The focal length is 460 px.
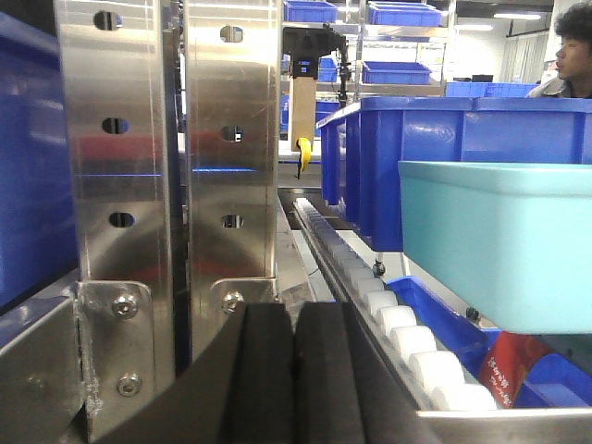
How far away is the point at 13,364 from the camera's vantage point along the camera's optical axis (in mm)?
208

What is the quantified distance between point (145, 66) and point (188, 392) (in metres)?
0.180

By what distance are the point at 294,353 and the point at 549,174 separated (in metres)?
0.235

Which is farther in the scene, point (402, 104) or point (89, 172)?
point (402, 104)

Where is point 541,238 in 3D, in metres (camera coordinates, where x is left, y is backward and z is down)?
(-0.158, -0.281, 0.023)

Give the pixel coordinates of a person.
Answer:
[574, 52]

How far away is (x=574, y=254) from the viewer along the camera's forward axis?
0.277 meters

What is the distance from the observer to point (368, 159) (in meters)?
0.526

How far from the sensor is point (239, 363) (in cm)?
9.0

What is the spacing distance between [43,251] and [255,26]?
7.50 inches

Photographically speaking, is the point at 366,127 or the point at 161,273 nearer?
the point at 161,273

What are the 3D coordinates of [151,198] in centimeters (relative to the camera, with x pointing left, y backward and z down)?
(6.9, -23.8, -0.2)

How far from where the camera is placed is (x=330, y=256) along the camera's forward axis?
57.9 cm

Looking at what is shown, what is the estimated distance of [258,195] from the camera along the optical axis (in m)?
0.250

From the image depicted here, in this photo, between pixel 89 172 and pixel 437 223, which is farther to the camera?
pixel 437 223

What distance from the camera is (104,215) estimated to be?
241mm

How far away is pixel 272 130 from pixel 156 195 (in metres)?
0.069

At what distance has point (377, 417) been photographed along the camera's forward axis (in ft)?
0.244

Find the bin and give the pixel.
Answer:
[435, 157]
